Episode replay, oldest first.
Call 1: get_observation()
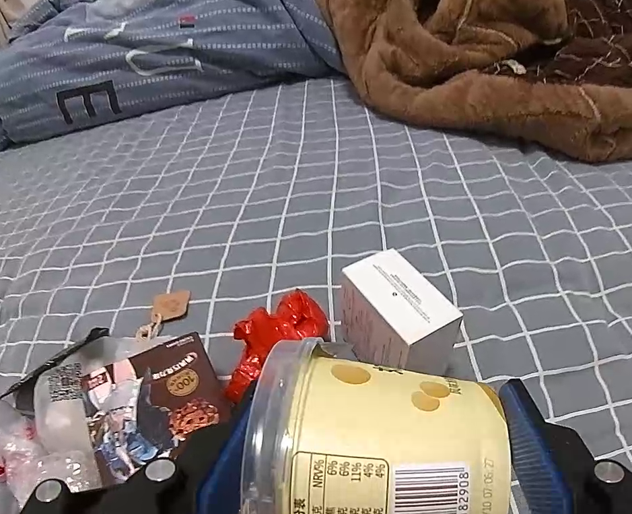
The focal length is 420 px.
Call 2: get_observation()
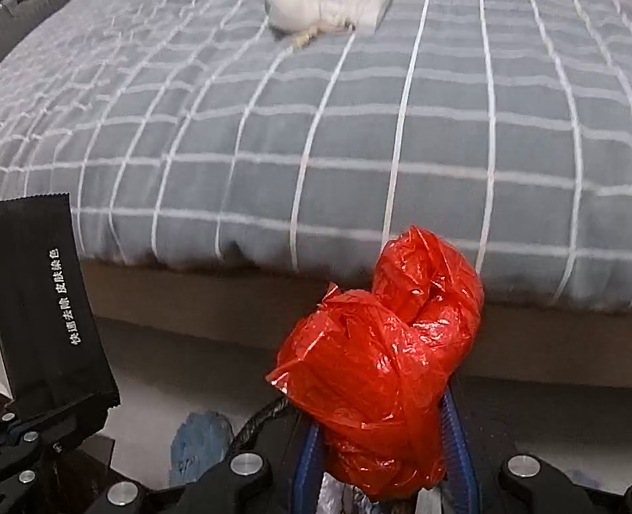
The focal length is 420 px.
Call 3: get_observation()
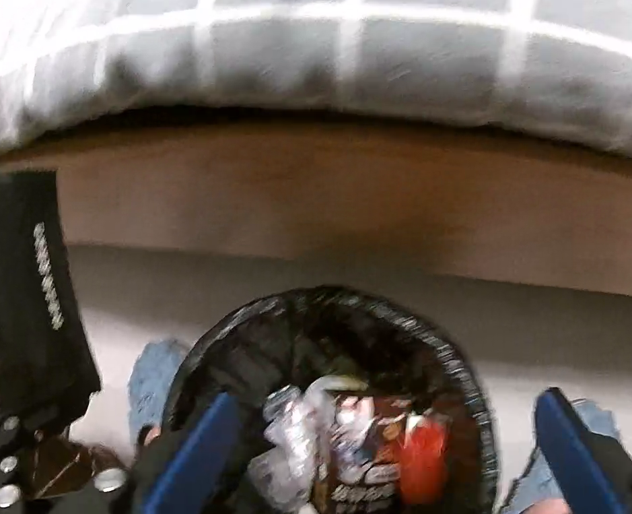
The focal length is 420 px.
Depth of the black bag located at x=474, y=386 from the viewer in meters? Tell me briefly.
Estimated at 0.283 m.
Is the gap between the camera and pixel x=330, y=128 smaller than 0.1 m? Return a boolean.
False
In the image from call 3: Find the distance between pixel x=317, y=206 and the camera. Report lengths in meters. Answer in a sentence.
Pixel x=317, y=206 sits about 0.253 m away.
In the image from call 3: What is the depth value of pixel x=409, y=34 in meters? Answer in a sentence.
The camera is 0.110 m from pixel x=409, y=34.
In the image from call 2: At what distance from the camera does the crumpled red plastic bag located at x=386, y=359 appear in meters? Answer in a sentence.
It's roughly 0.095 m from the lens.
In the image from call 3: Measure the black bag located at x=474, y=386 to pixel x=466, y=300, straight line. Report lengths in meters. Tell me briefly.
About 0.283 m, straight-line.
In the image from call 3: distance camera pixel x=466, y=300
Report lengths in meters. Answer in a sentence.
It's roughly 0.547 m from the lens.
